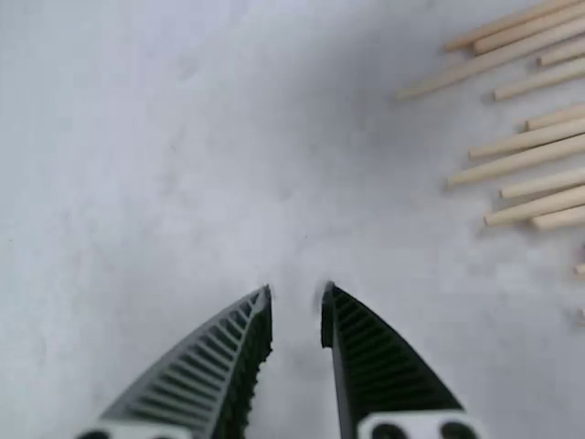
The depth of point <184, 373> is 10cm.
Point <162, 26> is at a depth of 23cm.
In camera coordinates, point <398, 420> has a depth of 7cm.
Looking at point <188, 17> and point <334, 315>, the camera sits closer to point <334, 315>.
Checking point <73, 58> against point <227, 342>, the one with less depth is point <227, 342>.
